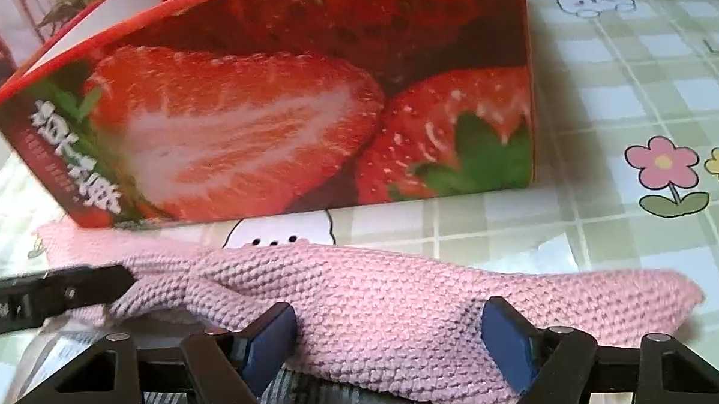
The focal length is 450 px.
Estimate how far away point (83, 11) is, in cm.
27.3
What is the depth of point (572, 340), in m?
0.087
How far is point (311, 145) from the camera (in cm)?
19.8
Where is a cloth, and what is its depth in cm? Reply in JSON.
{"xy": [410, 295], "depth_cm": 14.3}
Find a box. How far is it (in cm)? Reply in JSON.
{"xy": [290, 86], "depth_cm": 17.4}
